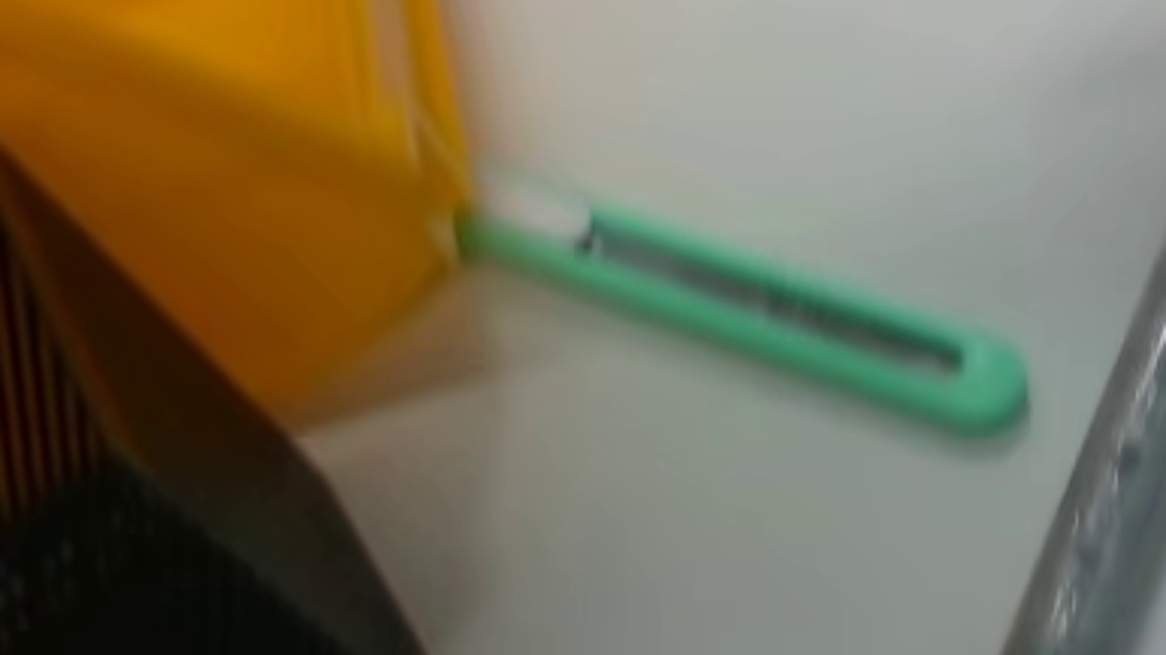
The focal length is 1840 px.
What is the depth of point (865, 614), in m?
0.275
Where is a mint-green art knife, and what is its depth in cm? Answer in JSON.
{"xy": [946, 375], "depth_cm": 28.6}
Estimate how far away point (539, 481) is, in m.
0.306
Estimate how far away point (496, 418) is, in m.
0.316
